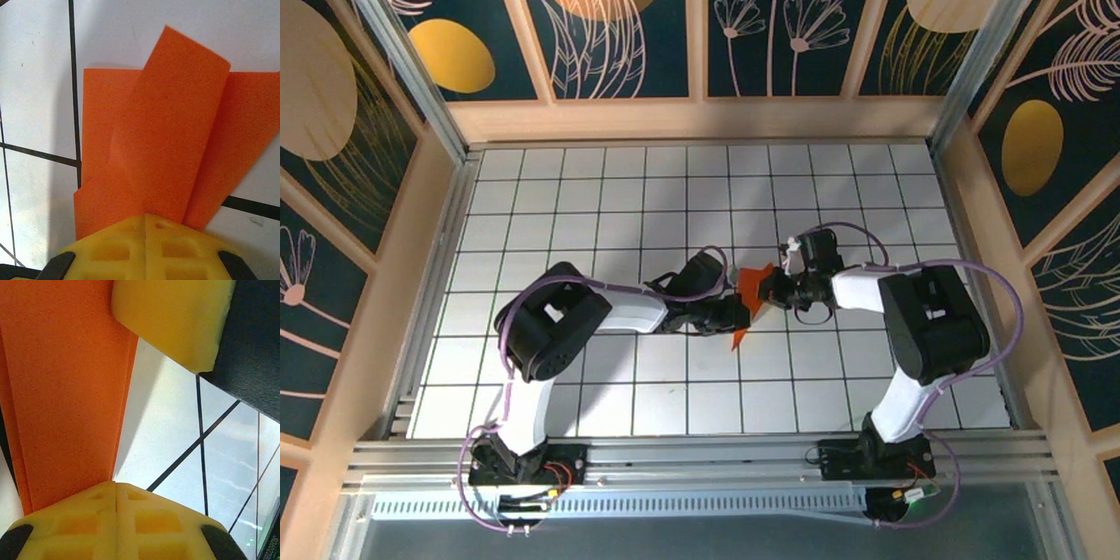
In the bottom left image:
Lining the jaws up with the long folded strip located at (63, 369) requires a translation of 14mm left and 46mm up.
